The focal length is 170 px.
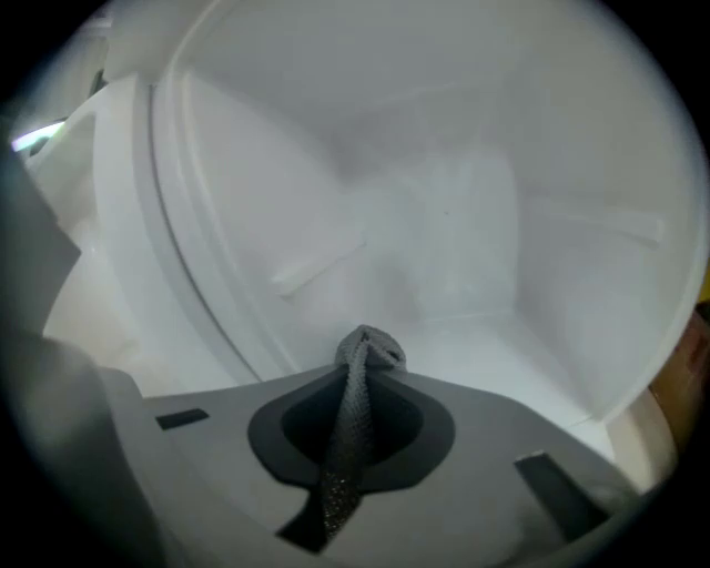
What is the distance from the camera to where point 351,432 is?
0.257 feet

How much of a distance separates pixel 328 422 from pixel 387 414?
0.033 metres

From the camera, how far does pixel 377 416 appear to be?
81 millimetres

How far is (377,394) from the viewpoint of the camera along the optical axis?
82 mm

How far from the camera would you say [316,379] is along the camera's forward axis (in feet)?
0.261

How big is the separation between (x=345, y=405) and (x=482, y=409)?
71 mm

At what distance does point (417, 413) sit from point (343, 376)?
0.047m

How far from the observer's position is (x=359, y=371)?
94 mm

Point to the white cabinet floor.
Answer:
(477, 354)

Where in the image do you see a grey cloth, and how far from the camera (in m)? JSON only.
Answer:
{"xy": [356, 377], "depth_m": 0.092}

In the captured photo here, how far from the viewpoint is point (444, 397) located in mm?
60

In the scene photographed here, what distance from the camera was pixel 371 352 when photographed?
0.104 metres

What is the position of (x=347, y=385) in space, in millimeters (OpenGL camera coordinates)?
(-5, -62, -90)

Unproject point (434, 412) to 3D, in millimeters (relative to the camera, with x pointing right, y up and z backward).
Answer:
(30, -50, -51)

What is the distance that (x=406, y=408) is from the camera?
62mm

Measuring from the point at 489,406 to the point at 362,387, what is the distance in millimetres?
68
